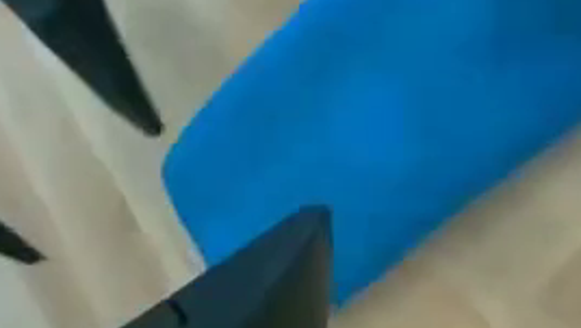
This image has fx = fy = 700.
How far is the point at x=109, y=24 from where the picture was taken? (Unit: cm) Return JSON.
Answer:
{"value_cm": 24}
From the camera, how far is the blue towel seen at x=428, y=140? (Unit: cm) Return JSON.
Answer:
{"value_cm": 17}
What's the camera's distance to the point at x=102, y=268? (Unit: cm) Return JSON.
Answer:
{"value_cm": 31}
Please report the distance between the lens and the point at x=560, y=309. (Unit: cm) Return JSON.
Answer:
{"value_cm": 17}
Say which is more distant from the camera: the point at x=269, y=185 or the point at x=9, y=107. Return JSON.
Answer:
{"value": "point at x=9, y=107"}
